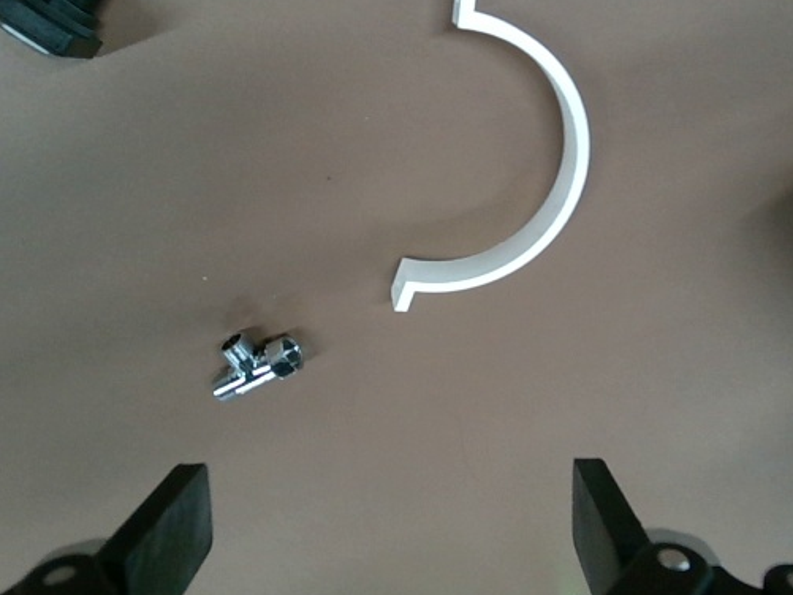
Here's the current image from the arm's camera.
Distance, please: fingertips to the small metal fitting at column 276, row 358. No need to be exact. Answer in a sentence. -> The small metal fitting at column 276, row 358 lies roughly 23 cm from the fingertips.
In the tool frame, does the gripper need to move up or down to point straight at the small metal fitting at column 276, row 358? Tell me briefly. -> Go down.
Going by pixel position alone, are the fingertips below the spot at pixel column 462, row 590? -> No.
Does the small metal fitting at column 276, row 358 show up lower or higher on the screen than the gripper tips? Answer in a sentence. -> In the photo, the small metal fitting at column 276, row 358 appears higher than the gripper tips.
